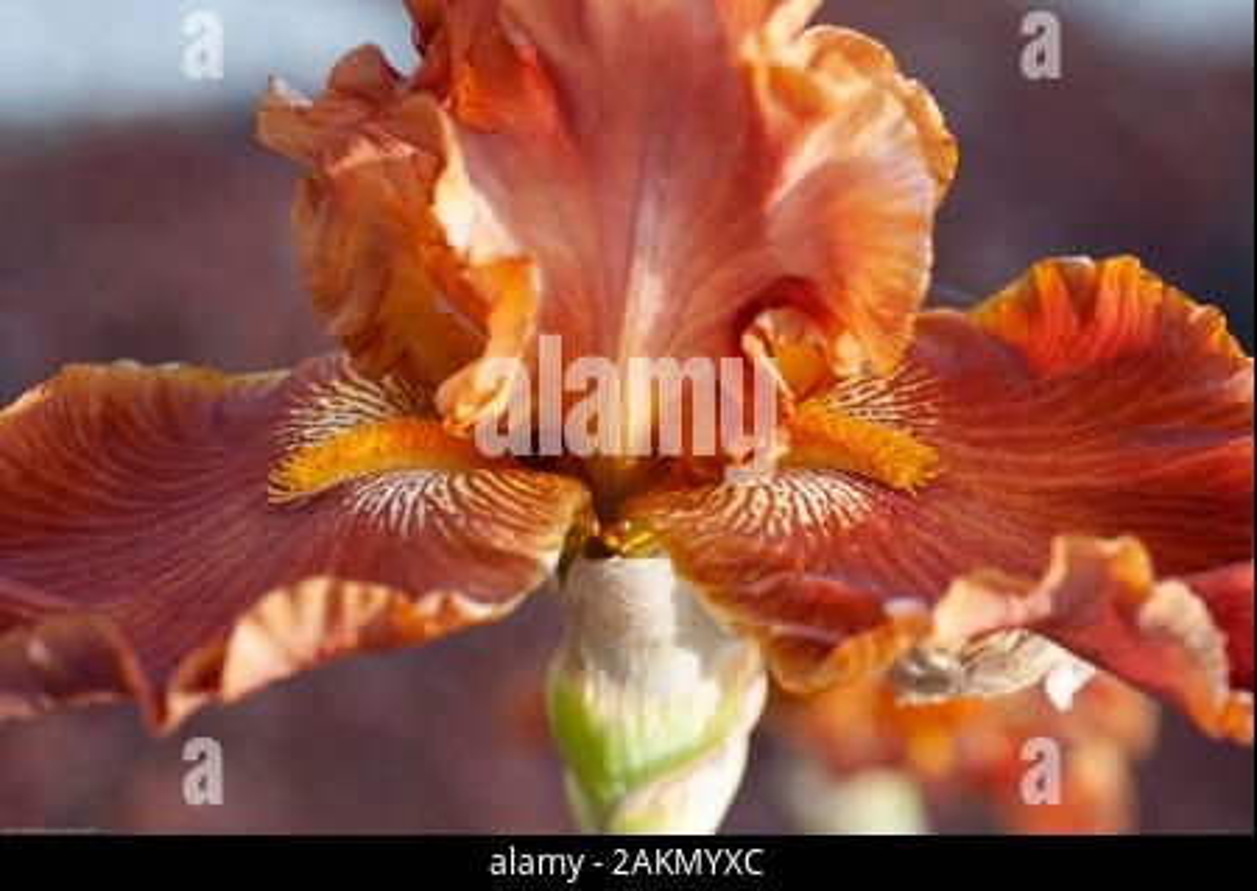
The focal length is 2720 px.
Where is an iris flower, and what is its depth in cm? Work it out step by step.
Position in the image: (967, 761)
Edges: (786, 761), (1149, 749)
Apparent span = √((1149 - 786)² + (761 - 749)²) = 363 px
Physical span ≈ 7.4 cm
Distance = focal length × physical span / apparent span = 2720 × 7.4 / 363 = 55.4 cm
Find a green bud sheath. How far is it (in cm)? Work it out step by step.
Position in the image: (649, 699)
Edges: (624, 560), (671, 830)
Apparent span = √((671 - 624)² + (830 - 560)²) = 274 px
Physical span ≈ 3.1 cm
Distance = focal length × physical span / apparent span = 2720 × 3.1 / 274 = 30.8 cm
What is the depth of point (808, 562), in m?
0.301
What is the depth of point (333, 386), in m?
0.360
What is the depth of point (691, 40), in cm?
29.9
